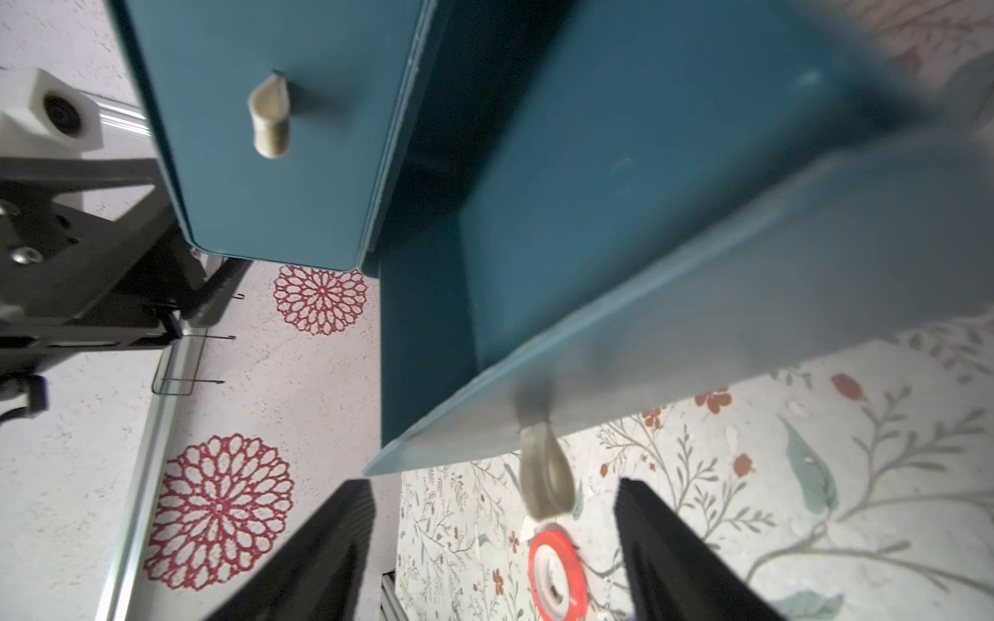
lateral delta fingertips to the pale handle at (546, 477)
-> Right by 0.014 meters
